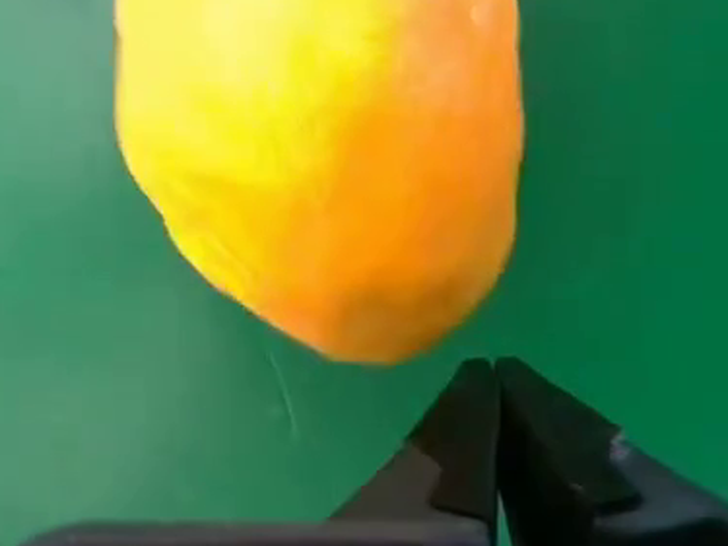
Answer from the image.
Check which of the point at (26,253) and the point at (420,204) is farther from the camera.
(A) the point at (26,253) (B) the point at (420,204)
A
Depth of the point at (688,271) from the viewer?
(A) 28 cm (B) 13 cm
B
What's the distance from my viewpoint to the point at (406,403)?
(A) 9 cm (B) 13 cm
B
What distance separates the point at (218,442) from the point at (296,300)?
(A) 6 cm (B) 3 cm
A
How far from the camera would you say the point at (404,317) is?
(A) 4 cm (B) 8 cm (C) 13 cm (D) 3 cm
B
